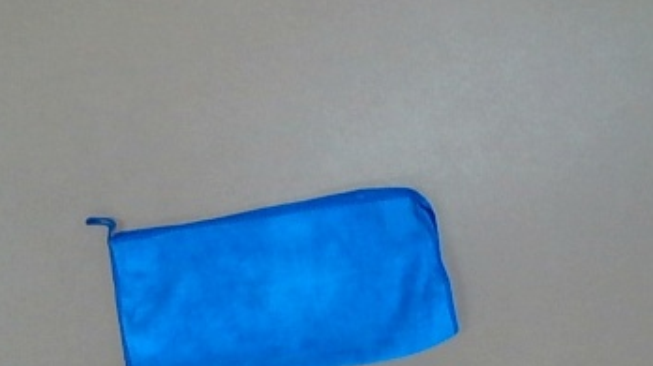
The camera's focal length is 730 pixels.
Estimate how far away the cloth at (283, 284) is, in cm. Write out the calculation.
Actual size ≈ 29.7 cm
Endpoints: (116, 306), (442, 264)
Apparent size = √((442 − 116)² + (306 − 264)²) = 329 px
Depth = focal length × actual size / apparent size = 730 × 29.7 / 329 = 65.9 cm
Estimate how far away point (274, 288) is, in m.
0.66
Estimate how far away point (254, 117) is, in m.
0.66
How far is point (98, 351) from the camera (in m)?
0.67
